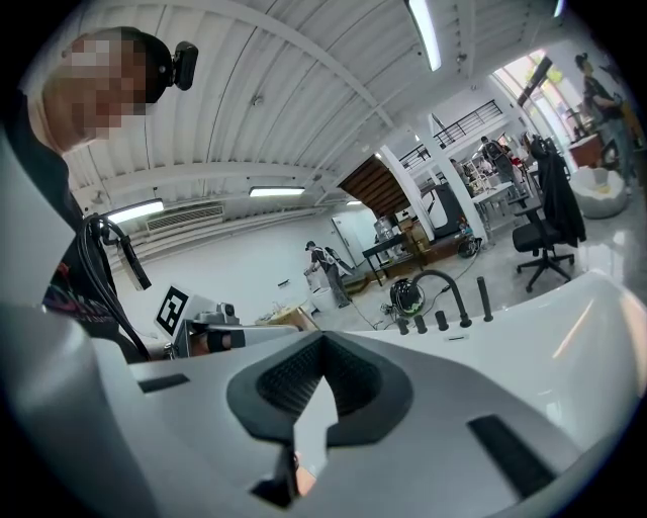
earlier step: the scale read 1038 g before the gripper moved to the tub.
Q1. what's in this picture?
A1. a tilted fisheye view of a bright workshop, with a white tub and dark faucet up close and a few people around the room.

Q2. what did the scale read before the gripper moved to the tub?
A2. 1038 g

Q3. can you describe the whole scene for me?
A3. it's a wide, tilted view of a big white room with a ribbed ceiling and long strip lights. a glossy white tub with dark fixtures sits near the camera, and a person with a blurred face and something strapped to their head is at the upper left. further back there are other people, tables, an office chair with dark clothing on it and a railing up high.

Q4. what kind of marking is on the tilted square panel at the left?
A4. it has a blocky black and white marker pattern, like a fiducial tag.

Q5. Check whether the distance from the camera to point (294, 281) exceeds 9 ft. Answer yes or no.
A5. yes

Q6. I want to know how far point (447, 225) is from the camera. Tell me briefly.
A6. Depth: 8.1 ft.

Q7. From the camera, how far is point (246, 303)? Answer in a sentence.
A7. It's roughly 8.7 ft from the lens.

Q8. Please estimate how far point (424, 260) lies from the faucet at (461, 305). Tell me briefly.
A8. Looks like 8.3 ft.

